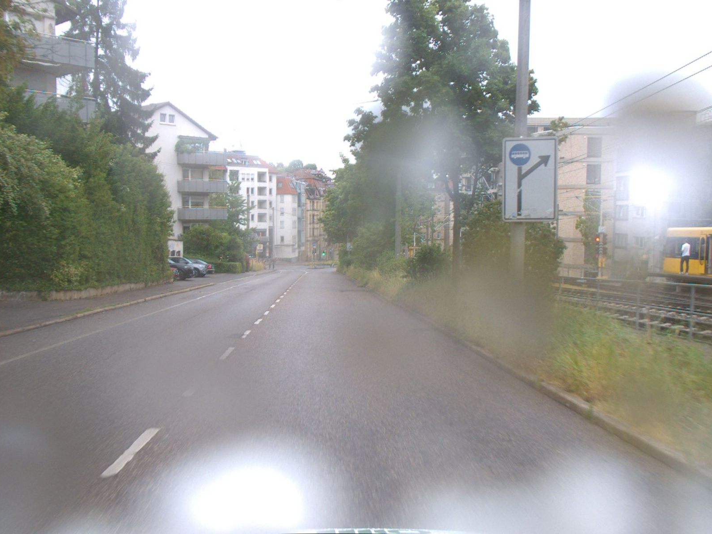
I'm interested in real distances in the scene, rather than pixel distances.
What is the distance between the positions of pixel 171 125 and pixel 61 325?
6165 centimetres

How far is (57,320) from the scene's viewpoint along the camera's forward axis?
17.2 m

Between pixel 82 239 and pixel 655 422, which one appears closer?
pixel 655 422

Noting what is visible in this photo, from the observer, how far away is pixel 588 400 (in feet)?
25.6

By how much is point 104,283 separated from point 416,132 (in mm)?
15167

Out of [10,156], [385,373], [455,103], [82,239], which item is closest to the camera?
[385,373]

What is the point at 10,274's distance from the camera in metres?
22.1

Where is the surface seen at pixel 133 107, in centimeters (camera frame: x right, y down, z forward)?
(-1360, -930, 4356)

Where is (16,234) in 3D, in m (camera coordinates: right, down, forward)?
(-10.58, -0.97, 22.10)

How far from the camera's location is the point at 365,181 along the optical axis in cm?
3817

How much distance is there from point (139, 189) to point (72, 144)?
7008 millimetres

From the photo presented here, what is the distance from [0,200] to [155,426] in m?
17.5

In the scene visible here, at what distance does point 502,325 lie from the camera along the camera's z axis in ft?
40.6

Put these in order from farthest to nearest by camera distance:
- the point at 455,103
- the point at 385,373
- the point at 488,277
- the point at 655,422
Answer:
the point at 455,103 > the point at 488,277 > the point at 385,373 > the point at 655,422

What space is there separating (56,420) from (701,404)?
19.4ft

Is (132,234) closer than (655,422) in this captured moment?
No

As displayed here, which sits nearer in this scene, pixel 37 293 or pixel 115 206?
pixel 37 293

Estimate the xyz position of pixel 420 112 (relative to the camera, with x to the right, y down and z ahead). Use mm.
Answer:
(1818, -4131, 20255)

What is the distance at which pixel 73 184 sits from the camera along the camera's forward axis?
79.7 feet

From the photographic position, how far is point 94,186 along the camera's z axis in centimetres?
2634

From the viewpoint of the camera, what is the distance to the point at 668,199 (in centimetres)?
6158

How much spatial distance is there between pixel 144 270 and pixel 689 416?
30.2m

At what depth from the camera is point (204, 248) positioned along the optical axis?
74.4m
